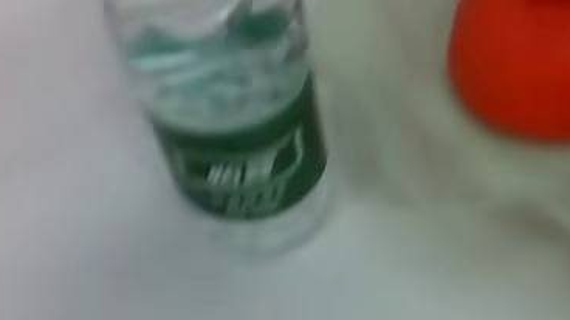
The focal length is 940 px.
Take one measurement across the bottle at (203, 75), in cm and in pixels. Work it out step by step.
Physical size ≈ 5.4 cm
Opposite edges: (135, 86), (309, 60)
Size in the image = √((309 − 135)² + (86 − 60)²) = 176 px
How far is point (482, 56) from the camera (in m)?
0.367
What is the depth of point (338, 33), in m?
0.360
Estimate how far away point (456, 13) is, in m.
0.380
